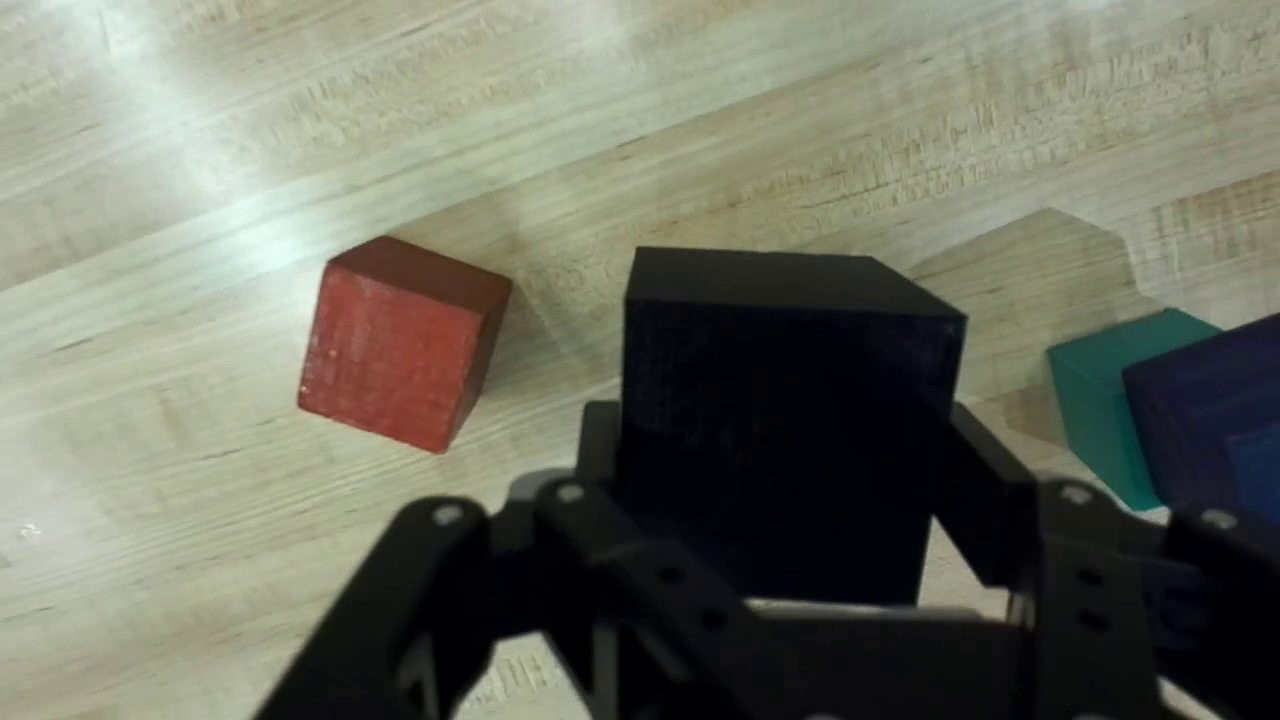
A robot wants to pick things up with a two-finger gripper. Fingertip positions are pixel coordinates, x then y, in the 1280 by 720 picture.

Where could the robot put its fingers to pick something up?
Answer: [[312, 291], [538, 329]]

